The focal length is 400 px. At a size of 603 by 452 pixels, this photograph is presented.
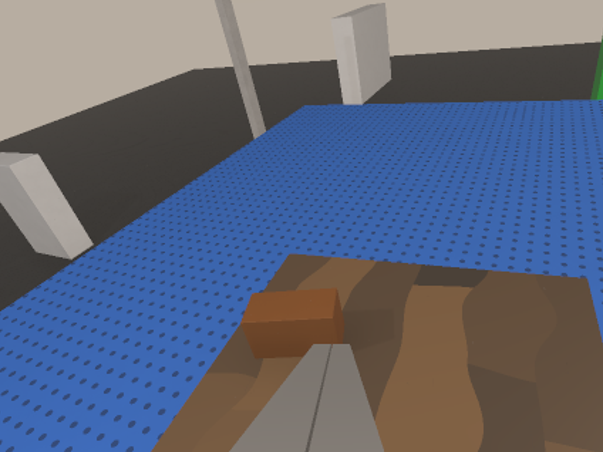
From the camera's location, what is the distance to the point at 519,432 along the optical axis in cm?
24.1

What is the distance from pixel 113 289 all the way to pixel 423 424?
375 mm

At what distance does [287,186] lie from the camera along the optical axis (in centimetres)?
62.4

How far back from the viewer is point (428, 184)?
542mm

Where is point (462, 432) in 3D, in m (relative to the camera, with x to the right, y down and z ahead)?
(0.108, 0.137, 0.251)

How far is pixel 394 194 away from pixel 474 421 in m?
0.334

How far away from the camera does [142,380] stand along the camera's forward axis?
0.359 meters

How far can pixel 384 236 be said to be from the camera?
18.06 inches

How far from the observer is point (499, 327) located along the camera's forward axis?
31.3cm

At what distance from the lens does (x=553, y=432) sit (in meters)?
0.236

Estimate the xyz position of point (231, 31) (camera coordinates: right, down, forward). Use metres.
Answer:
(-0.285, -0.821, 1.761)

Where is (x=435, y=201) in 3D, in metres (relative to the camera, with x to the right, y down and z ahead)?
(0.176, -0.033, 0.501)

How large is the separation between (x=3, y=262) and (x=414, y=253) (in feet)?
7.050

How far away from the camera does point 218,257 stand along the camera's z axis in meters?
0.496

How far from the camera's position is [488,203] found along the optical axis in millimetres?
470
